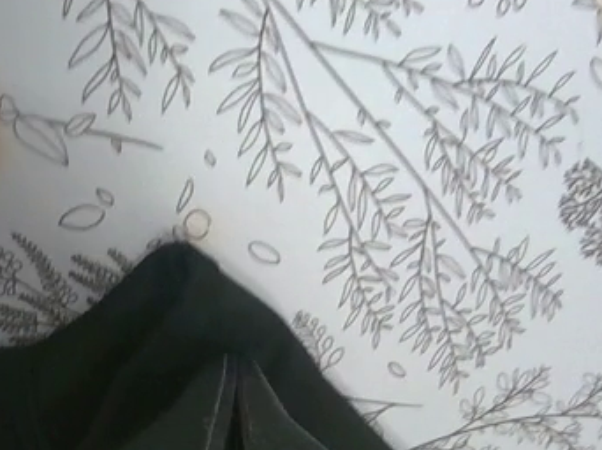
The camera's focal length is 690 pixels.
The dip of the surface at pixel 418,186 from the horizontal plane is 0°.
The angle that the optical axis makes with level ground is 66°.
